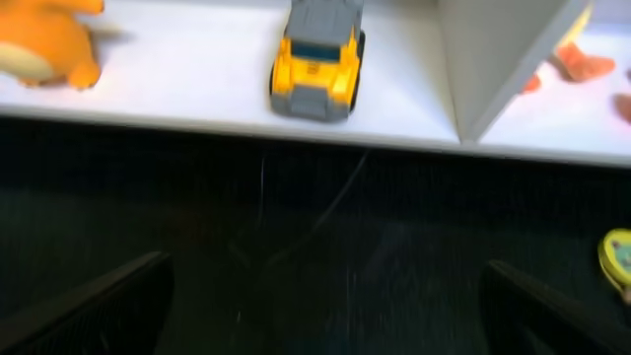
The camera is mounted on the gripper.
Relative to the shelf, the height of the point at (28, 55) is 4.2 centimetres.
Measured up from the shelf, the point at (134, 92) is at 0.0 centimetres.
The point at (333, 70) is 4.5 centimetres above the shelf.
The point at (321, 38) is 6.4 centimetres above the shelf.
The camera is 19.1 centimetres above the shelf.
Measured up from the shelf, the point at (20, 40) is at 5.1 centimetres.
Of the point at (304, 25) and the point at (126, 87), the point at (126, 87) is lower.
